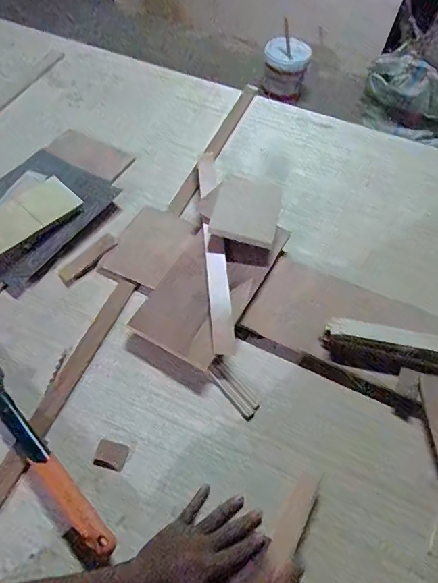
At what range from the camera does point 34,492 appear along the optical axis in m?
0.576

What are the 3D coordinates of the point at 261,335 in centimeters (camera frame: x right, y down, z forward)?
(7.5, 7.7, 72.7)

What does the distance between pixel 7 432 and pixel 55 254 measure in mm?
330

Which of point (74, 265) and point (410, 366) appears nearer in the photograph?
point (410, 366)

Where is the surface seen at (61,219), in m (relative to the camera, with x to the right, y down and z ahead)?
(-0.310, -0.141, 0.809)

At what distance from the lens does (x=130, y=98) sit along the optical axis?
3.888ft

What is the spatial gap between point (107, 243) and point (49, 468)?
1.351 feet

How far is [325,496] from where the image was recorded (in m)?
0.590

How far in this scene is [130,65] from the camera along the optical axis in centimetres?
116.2

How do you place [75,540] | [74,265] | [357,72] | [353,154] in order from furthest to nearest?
[357,72], [353,154], [74,265], [75,540]

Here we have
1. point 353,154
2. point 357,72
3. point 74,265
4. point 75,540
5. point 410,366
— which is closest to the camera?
point 75,540

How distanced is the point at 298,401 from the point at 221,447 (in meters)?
0.152

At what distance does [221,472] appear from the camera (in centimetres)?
61.8

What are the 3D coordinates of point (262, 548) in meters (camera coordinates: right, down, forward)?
(0.060, 0.354, 0.566)

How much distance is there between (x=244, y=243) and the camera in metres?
0.791

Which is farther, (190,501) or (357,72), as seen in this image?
(357,72)

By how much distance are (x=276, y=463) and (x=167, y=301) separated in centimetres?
32.0

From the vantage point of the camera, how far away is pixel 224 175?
89.8 cm

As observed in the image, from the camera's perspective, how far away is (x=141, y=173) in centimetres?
106.2

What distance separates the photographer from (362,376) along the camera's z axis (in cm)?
70.9

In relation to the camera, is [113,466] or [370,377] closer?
[113,466]

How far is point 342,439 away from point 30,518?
1.532 feet

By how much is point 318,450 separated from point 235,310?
0.264m
